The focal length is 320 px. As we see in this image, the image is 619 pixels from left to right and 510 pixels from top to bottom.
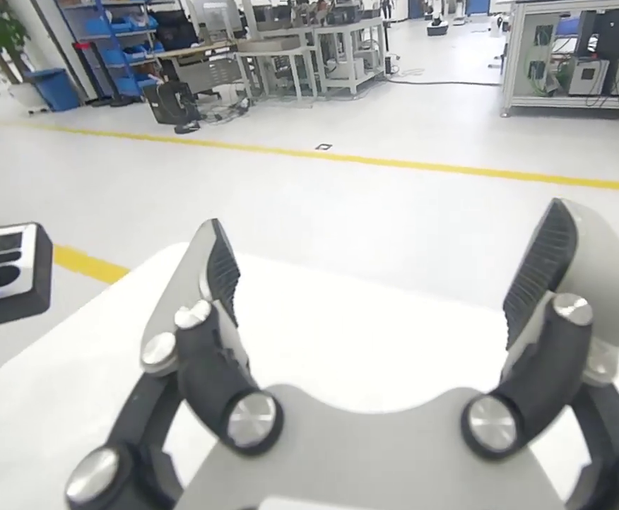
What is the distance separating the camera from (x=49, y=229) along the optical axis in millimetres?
2299

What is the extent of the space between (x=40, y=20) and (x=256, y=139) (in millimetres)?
3169

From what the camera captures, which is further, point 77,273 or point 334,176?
point 334,176

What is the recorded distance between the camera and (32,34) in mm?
4144

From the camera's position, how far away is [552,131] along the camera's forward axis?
2090 millimetres

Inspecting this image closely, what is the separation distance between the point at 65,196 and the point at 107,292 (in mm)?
2452

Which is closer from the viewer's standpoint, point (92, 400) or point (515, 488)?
point (515, 488)

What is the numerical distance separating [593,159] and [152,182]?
10.468ft

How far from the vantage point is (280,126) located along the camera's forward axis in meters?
3.167

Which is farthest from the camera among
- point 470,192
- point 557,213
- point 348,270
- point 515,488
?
point 470,192

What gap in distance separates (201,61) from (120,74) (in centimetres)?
134.6

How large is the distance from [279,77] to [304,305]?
416.8cm

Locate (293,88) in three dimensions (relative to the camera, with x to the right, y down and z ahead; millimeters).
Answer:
(-200, -2173, 3902)

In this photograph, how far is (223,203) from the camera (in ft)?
7.240

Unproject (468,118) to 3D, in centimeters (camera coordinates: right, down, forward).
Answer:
(149.3, -128.3, 256.7)

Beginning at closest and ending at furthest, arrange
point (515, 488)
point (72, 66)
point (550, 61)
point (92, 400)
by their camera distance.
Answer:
point (515, 488), point (92, 400), point (550, 61), point (72, 66)

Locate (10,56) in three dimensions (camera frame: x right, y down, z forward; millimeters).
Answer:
(-3496, -2427, 4214)

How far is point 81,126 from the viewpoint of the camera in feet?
13.134

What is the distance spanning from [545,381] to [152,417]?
8.5cm

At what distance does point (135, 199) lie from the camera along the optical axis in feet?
8.024

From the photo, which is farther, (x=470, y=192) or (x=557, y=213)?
(x=470, y=192)

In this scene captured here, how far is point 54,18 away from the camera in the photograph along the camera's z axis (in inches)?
155.58

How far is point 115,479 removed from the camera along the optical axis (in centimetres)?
7.7
